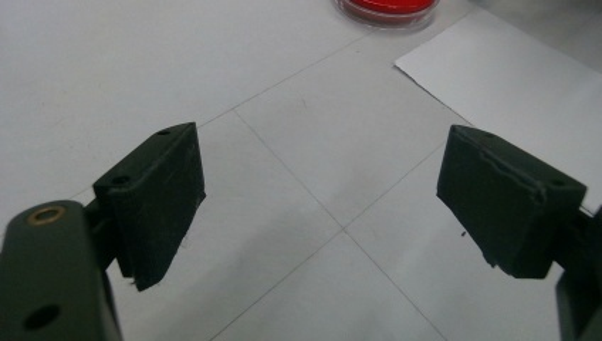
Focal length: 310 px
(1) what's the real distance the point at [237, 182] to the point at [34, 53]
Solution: 16.1 cm
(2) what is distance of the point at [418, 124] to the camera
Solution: 17.7 cm
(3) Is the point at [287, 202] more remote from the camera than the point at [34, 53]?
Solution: no
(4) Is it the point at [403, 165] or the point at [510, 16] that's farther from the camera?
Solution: the point at [510, 16]
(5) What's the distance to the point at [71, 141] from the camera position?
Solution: 16.0 cm
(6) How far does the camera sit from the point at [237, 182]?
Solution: 15.3 cm
